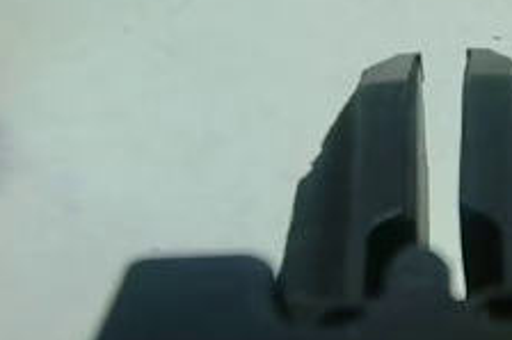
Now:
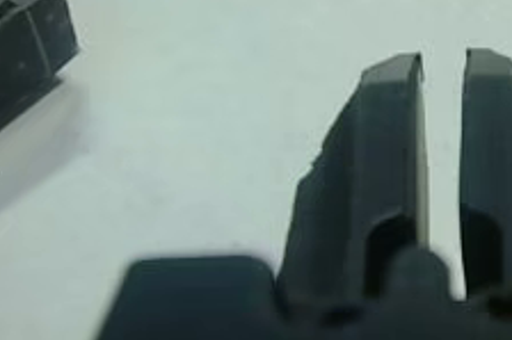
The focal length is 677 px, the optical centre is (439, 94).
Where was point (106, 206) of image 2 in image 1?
[22, 217]
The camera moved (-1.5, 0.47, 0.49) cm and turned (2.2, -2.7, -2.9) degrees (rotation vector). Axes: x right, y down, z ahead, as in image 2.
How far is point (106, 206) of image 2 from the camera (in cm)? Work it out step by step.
In image 1: (22, 217)
Lens distortion: small
Without the rotation = (22, 217) rotated by (-2.2, 2.7, 2.9) degrees = (56, 220)
Parallax in x = 56 − 106 = -50 px
Pixels from centre = 56 − 439 = -383 px
Depth = (focal length × move right − pixels from centre × move ahead) / parallax = (677 × (-1.5) − (-383) × 0.49) / (-50) = (-1015.5 − (-187.67)) / (-50) = -827.83 / (-50) = 16.6 cm
